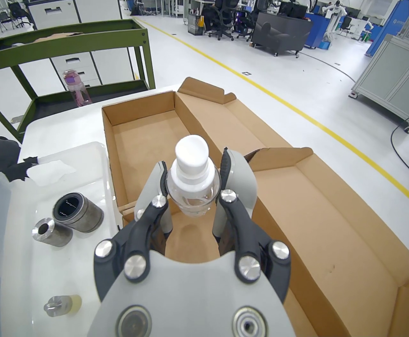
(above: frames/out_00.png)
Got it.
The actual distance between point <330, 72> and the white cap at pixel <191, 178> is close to 3909 mm.
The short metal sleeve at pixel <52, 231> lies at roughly 234 mm from the camera.
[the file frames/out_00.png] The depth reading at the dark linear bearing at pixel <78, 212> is 234 mm.
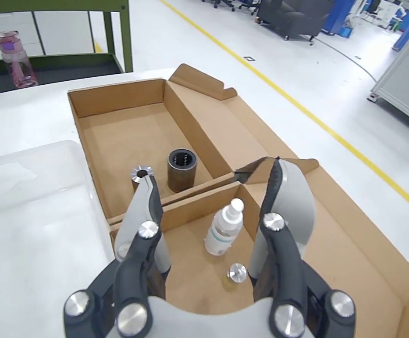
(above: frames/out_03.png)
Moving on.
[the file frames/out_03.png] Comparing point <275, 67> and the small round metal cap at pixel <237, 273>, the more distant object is point <275, 67>.
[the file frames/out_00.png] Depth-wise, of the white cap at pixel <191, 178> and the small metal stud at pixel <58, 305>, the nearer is the white cap.
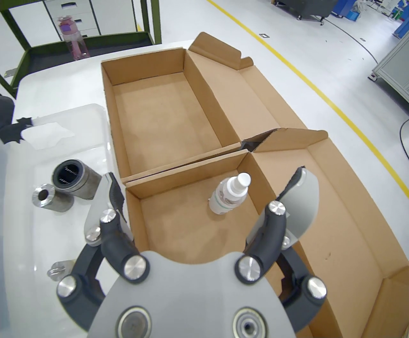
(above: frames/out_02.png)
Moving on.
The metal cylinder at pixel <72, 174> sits 255 mm from the camera.
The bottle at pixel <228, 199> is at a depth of 194 mm.
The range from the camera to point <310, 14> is 2402 mm.
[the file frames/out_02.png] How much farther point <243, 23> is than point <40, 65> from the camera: 1327 mm.
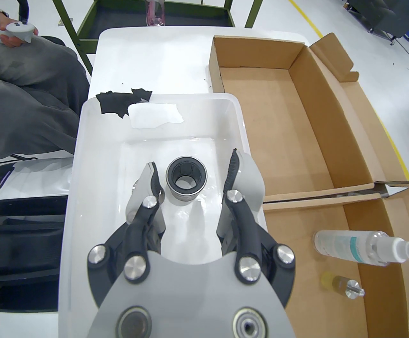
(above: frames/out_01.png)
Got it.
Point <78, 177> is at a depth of 156 mm.
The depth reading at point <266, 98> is 336 mm.
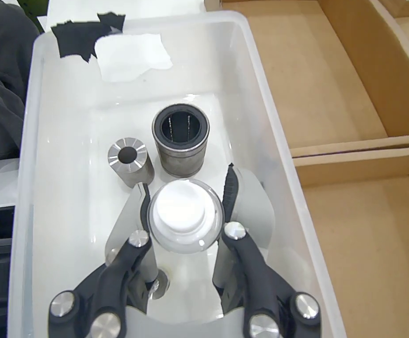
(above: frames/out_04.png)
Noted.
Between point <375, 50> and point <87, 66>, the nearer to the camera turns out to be point <87, 66>.
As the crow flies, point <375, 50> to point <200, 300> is 394 mm.
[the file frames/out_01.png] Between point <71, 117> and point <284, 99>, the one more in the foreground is point <284, 99>.
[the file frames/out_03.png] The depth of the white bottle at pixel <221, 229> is 272 mm.
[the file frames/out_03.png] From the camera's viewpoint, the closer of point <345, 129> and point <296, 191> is point <296, 191>.
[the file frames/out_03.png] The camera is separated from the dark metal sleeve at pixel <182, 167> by 357 mm.
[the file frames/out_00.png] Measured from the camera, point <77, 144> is 419 mm away.
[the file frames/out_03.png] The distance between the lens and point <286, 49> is 2896 mm.
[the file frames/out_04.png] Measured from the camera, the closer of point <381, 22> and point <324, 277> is point <324, 277>.
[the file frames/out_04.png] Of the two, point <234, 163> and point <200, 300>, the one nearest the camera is point <200, 300>.
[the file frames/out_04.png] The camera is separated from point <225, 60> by 246 mm.
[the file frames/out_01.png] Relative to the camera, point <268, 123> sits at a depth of 314 mm.
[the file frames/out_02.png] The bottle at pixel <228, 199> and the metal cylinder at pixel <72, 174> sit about 264 mm from each other.
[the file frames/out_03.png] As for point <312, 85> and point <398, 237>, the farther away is point <312, 85>.
